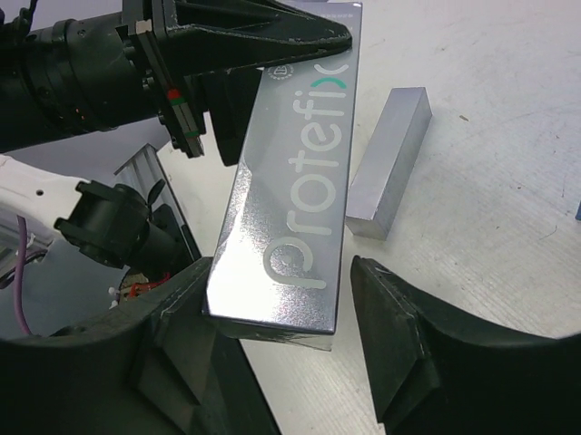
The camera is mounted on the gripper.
- Estimate depth: the silver box at (379, 181).
- Approximately 0.349 metres
- Estimate depth: the silver-grey Protefix toothpaste box at (273, 285).
- Approximately 0.117 metres
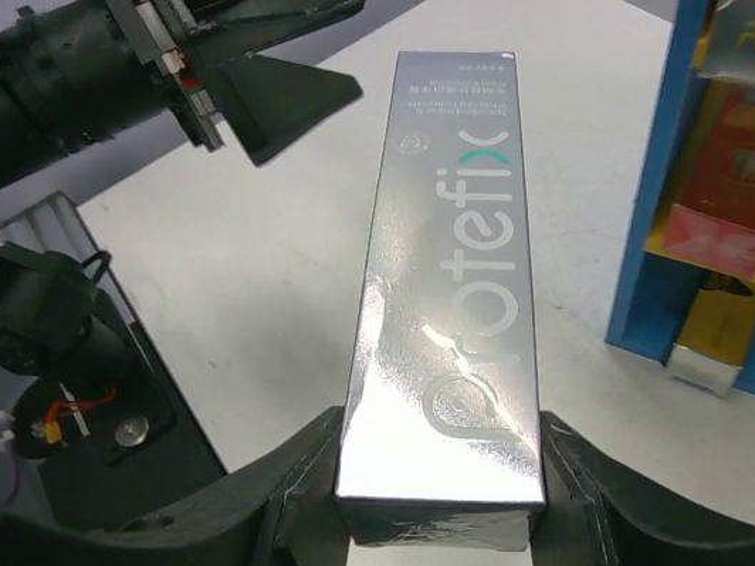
- Estimate depth: the silver-grey Protefix toothpaste box.
- Approximately 0.118 metres
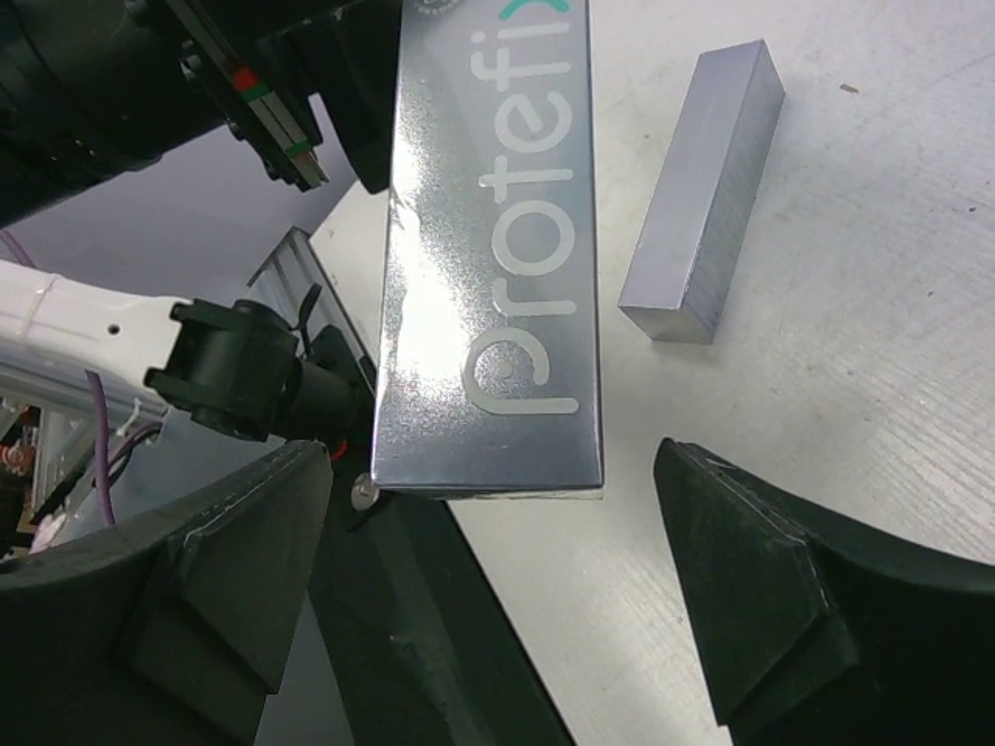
- Estimate depth: the silver box at (675, 288).
- Approximately 0.312 metres
